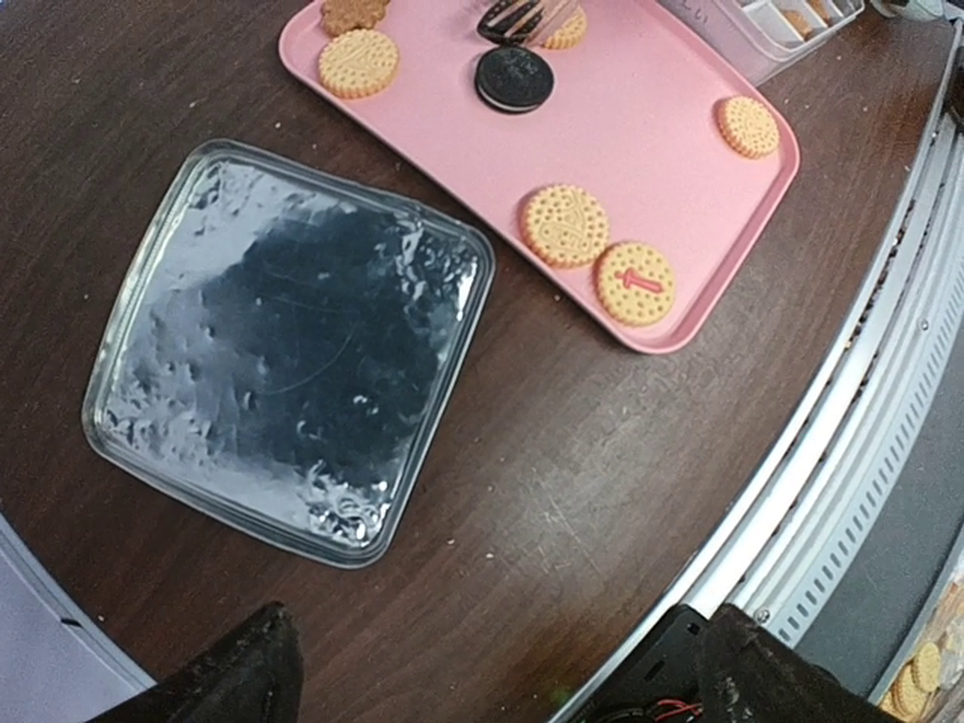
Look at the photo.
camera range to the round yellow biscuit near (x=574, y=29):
10.6in
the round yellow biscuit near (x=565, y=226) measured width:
1.8in
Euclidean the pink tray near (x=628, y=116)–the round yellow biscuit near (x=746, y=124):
3.4in
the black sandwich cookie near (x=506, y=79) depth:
10.2in
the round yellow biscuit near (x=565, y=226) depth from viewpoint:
10.2in
